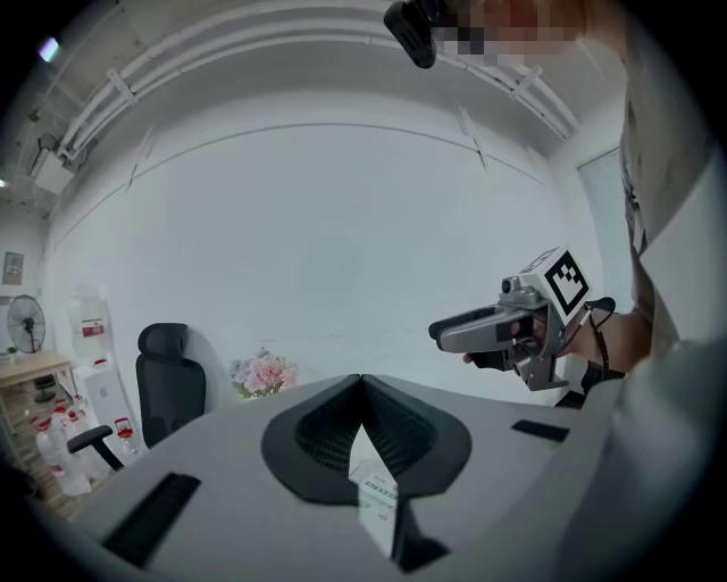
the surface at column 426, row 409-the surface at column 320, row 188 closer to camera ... the surface at column 426, row 409
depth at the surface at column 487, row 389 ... 75.3 centimeters
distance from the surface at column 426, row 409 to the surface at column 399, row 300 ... 64.9 centimeters
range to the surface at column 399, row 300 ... 69.9 centimeters
